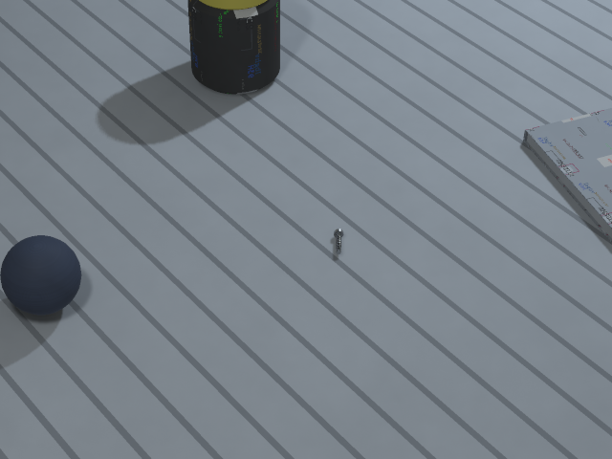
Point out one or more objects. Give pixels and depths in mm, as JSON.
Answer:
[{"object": "ball", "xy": [40, 274], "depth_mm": 888}]

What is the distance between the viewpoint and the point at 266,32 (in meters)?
1.09

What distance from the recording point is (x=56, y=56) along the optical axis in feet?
3.84

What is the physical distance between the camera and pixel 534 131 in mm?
1076

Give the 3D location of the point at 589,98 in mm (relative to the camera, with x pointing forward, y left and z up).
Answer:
(1134, -251, 116)

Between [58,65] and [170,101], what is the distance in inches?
4.65

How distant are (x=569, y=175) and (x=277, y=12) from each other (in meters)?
0.28

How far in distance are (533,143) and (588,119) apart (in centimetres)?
5.6

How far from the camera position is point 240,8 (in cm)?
107.0

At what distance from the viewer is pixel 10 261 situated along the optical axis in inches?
35.28

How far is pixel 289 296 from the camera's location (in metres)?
0.94

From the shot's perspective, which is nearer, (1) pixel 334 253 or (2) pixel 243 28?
(1) pixel 334 253

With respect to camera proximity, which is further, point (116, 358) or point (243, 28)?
point (243, 28)

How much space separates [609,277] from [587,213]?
0.236 ft

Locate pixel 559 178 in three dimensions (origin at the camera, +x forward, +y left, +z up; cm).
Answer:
(104.8, -20.7, 4.2)

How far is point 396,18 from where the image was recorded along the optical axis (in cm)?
122.6

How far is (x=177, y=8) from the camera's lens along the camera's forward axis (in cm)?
123.5

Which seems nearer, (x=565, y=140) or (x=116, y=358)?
(x=116, y=358)
